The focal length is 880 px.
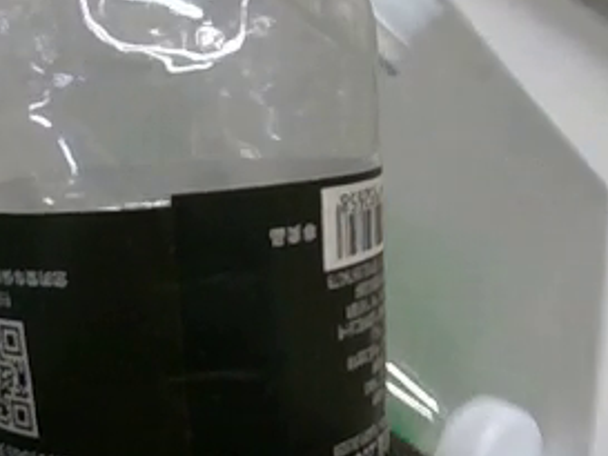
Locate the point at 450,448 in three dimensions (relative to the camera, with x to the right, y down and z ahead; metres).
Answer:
(0.044, 0.067, 0.263)

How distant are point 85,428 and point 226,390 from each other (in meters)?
0.019

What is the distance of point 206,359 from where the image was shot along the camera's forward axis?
110 millimetres

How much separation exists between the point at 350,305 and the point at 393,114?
0.486 m

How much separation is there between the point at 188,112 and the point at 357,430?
50mm

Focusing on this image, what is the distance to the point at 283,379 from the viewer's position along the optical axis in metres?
0.114

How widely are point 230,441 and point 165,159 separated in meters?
0.037

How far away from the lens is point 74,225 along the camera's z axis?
0.355 ft

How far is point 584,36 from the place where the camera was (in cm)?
64.4

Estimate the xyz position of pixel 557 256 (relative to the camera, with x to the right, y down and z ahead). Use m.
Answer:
(0.159, 0.020, 0.570)

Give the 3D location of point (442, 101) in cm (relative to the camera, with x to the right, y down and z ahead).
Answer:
(9.0, -8.2, 60.6)

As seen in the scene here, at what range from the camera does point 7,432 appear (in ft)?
0.380

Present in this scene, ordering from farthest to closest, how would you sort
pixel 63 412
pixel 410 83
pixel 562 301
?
1. pixel 410 83
2. pixel 562 301
3. pixel 63 412

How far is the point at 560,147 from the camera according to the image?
604 millimetres

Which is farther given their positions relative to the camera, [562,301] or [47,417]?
[562,301]

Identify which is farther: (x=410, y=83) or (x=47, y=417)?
(x=410, y=83)

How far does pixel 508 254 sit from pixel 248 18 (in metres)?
0.463

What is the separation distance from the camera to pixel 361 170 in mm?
120

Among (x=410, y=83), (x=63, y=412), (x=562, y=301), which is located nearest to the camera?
(x=63, y=412)

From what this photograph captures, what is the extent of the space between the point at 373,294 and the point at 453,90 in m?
0.503

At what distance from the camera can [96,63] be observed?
12.0cm

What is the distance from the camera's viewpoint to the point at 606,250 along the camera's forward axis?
57.6 centimetres
